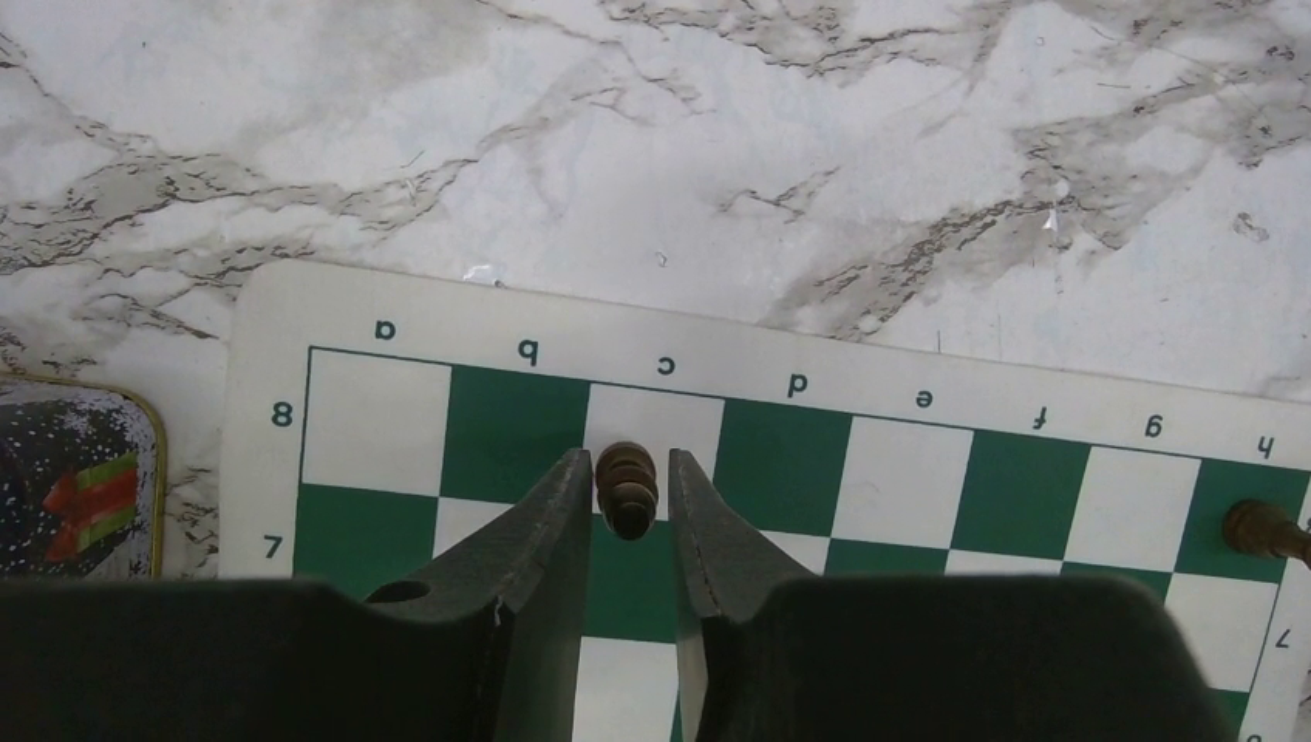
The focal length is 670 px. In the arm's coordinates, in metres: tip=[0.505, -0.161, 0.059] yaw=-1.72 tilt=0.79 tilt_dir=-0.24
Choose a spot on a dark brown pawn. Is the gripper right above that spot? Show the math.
Dark brown pawn: pixel (625, 467)
Where the gripper would land: (624, 441)
Gap right in the image ≈ 0.000 m
Gap up in the image ≈ -0.004 m
Image right, in the arm's axes = (cos(yaw), sin(yaw)) = (cos(-1.72), sin(-1.72)) = (-0.149, -0.989)
Image up, in the arm's axes = (-sin(yaw), cos(yaw)) = (0.989, -0.149)
Move = gap right × image right + gap up × image up = 0.000 × (-0.149, -0.989) + (-0.004) × (0.989, -0.149) = (-0.004, 0.001) m
New position = tip + move = (0.505, -0.161) + (-0.004, 0.001) = (0.501, -0.160) m
Length of the move = √((-0.004)² + 0.001²) = 0.004 m
Lined up (within 0.02 m)? 0.004 < 0.02, so yes
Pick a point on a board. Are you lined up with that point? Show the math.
Board: pixel (908, 462)
Where the gripper would land: (624, 441)
Gap right in the image ≈ 0.082 m
Gap up in the image ≈ -0.009 m
Image right, in the arm's axes = (cos(yaw), sin(yaw)) = (cos(-1.72), sin(-1.72)) = (-0.149, -0.989)
Image up, in the arm's axes = (-sin(yaw), cos(yaw)) = (0.989, -0.149)
Move = gap right × image right + gap up × image up = 0.082 × (-0.149, -0.989) + (-0.009) × (0.989, -0.149) = (-0.021, -0.080) m
New position = tip + move = (0.505, -0.161) + (-0.021, -0.080) = (0.484, -0.241) m
Length of the move = √((-0.021)² + (-0.080)²) = 0.083 m
Lined up (within 0.02 m)? 0.083 ≥ 0.02, so no
